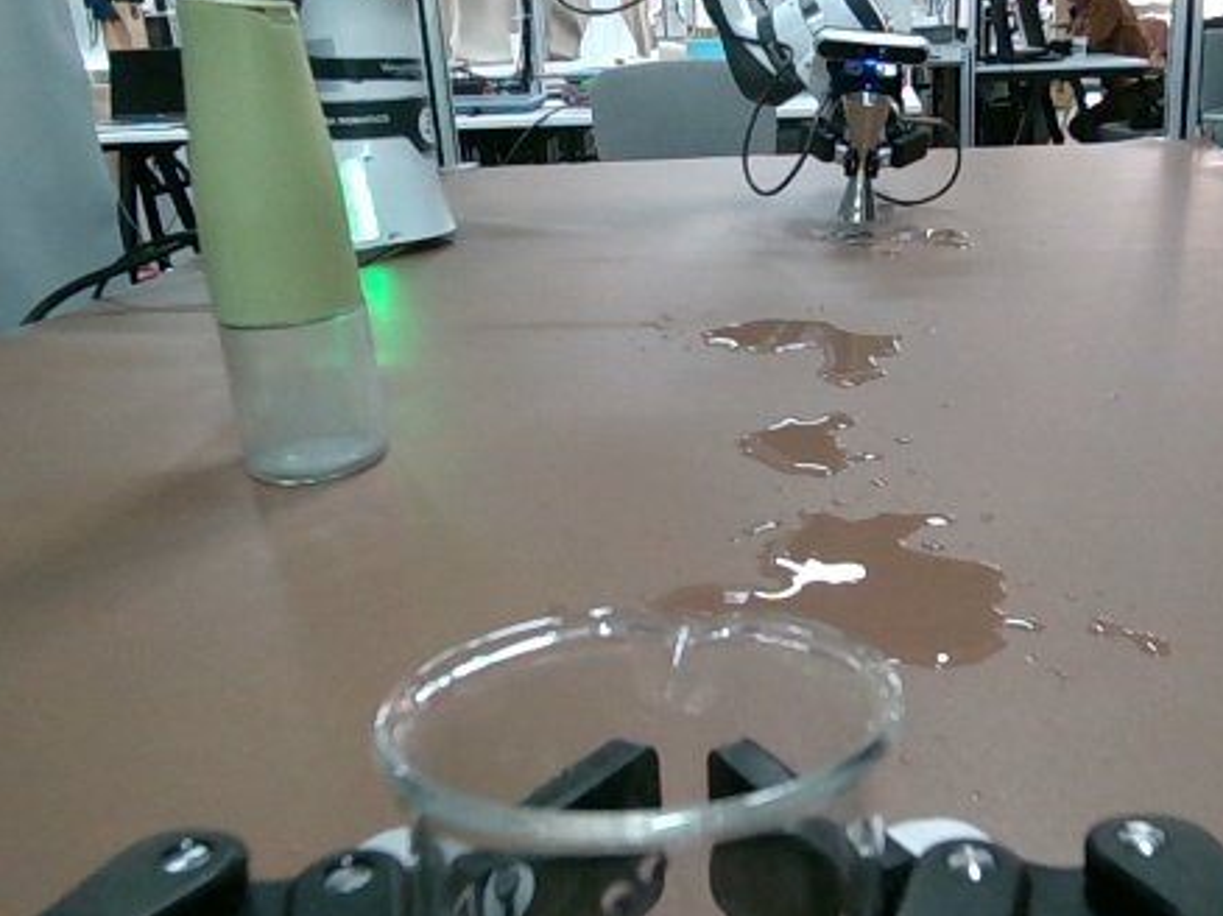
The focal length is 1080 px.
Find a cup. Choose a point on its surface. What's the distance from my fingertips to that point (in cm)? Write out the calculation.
Where the fingertips would meet: pixel (691, 760), depth ≈ 16.4 cm
Cup: pixel (649, 836), depth ≈ 11.2 cm
Forward = object depth − fingertip depth = 11.2 − 16.4 = -5.2 cm
Right of the fingertips ≈ -0.1 cm
Down from the fingertips ≈ -1.1 cm
Straight-line distance = √(forward² + right² + down²) = √((-5.2)² + (-0.1)² + (-1.1)²) = 5.3 cm
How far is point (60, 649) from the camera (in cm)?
40.9
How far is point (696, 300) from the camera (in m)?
0.87
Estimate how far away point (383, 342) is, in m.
0.79
